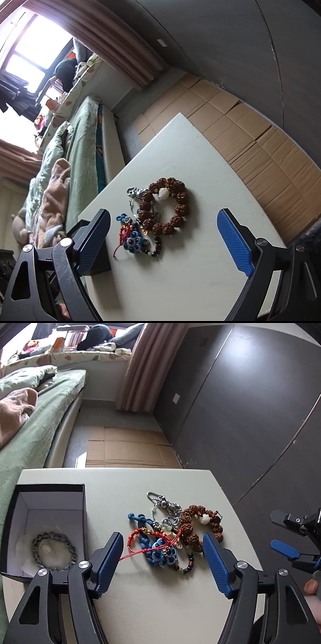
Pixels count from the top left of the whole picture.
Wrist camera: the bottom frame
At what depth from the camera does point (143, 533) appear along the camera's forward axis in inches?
8.29

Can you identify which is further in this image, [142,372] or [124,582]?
[142,372]

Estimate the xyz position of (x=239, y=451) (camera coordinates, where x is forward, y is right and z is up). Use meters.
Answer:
(0.664, 0.386, 0.165)

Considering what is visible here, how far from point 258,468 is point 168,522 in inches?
21.60

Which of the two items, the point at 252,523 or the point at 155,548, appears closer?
the point at 155,548

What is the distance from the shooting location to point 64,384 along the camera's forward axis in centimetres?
60.0

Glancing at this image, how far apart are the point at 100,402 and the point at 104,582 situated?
173.1 cm

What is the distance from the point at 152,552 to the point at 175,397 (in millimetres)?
1334

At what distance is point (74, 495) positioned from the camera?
0.174 metres

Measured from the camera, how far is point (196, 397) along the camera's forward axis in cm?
94.4

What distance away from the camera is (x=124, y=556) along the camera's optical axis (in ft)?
0.590

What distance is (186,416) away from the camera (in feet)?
3.475

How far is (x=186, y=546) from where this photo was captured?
214 millimetres

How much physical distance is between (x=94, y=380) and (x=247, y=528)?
1747 mm

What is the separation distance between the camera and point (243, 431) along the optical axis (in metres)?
0.635

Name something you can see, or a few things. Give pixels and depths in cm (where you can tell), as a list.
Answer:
- box [51,488]: 15.5 cm
- red cord [147,540]

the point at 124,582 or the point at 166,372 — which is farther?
the point at 166,372

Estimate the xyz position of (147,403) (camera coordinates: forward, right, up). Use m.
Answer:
(1.476, -0.148, 0.860)
